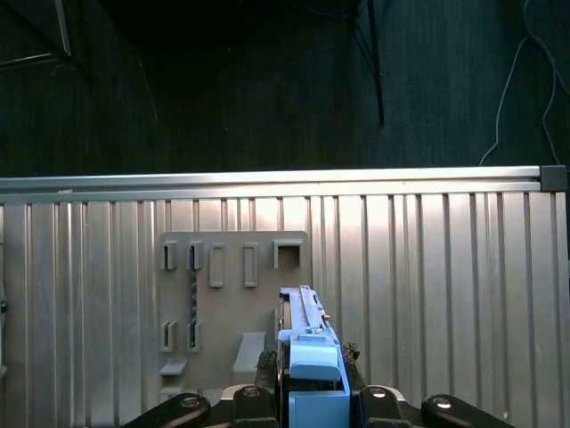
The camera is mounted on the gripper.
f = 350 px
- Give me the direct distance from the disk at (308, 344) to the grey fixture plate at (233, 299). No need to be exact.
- 37 cm
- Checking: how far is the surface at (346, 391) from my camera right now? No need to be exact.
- 12 cm
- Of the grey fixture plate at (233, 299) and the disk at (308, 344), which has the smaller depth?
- the disk
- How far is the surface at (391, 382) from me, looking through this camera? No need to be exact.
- 50 cm
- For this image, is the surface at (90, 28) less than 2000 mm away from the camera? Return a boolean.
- true
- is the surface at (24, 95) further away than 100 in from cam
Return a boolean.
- false
